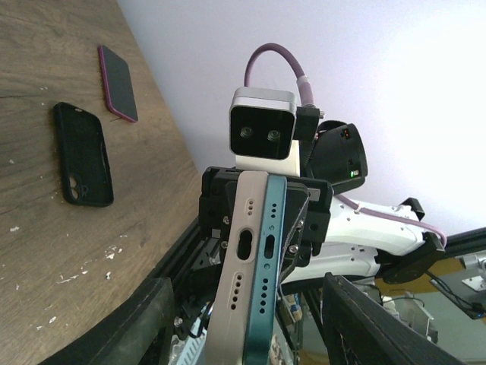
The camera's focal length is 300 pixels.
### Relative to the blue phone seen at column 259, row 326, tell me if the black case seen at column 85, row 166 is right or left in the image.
Left

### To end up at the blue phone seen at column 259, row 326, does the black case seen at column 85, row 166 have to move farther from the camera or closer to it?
Closer

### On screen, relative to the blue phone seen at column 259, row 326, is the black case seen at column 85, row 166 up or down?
Up

